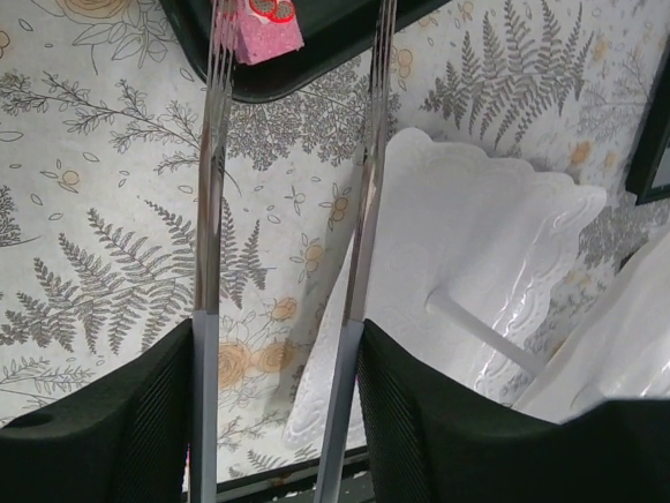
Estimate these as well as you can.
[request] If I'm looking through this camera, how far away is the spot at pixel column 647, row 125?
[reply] Its depth is about 0.463m.
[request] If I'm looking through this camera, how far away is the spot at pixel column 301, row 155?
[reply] Its depth is about 0.296m.
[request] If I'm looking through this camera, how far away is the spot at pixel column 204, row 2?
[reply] Its depth is about 0.231m.
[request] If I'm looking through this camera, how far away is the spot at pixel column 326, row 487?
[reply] Its depth is about 0.135m.
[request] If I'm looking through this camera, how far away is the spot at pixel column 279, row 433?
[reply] Its depth is about 0.389m.
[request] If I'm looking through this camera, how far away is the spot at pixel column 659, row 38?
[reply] Its depth is about 0.427m.
